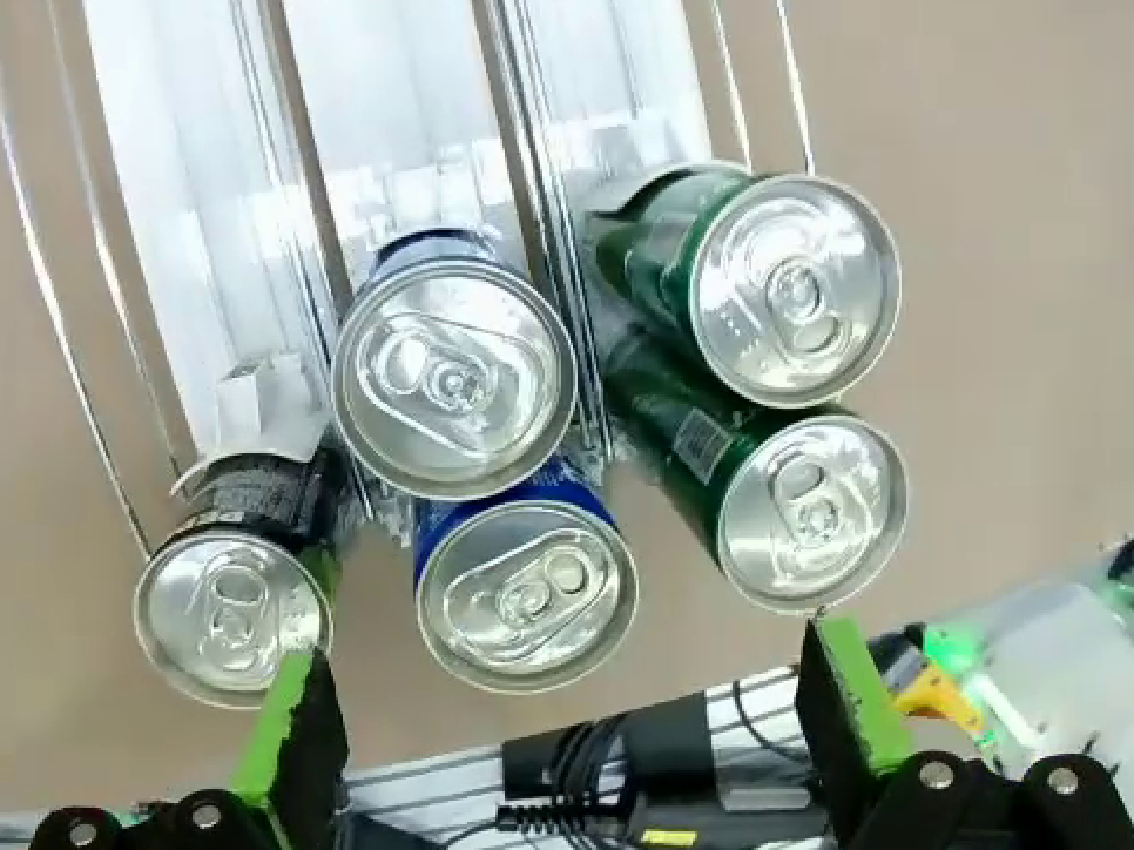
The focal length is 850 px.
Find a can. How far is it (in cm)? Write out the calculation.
Position in the image: (529, 588)
Edges: (418, 616), (627, 551)
Apparent size = sqrt((627 - 418)**2 + (616 - 551)**2) = 219 px
Physical size ~ 5.0 cm
Distance = focal length * physical size / apparent size = 850 * 5.0 / 219 = 19.4 cm
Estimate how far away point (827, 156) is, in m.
0.310
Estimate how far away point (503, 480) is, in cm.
18.3
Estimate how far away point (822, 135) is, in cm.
30.6
